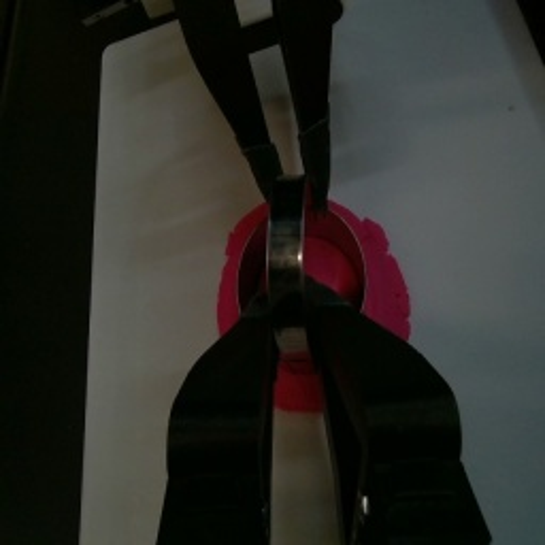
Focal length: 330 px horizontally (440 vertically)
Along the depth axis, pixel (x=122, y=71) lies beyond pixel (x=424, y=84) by 4.7 centimetres.
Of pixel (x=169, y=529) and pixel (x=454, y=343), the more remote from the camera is pixel (x=454, y=343).
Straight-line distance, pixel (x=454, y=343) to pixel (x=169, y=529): 14.8 centimetres.
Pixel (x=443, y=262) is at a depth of 17.1 centimetres.
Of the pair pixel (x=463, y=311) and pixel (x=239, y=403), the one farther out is pixel (x=463, y=311).
